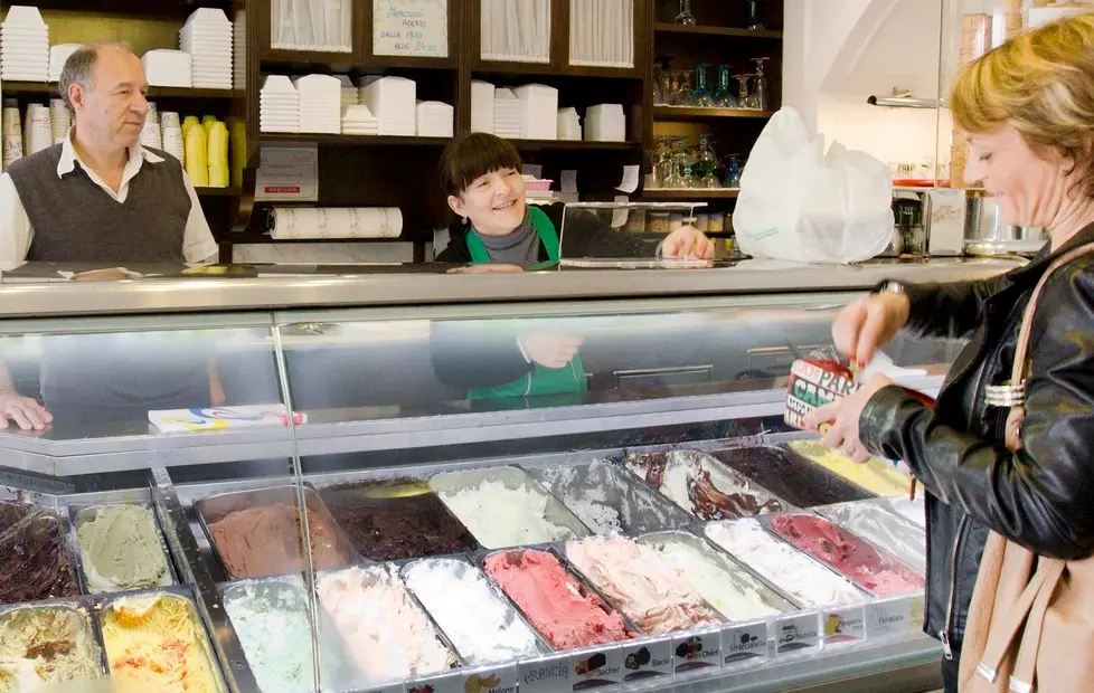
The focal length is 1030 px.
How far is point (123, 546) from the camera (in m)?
1.922
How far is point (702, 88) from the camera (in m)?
5.629
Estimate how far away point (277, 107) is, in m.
4.406
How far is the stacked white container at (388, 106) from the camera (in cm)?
464.8
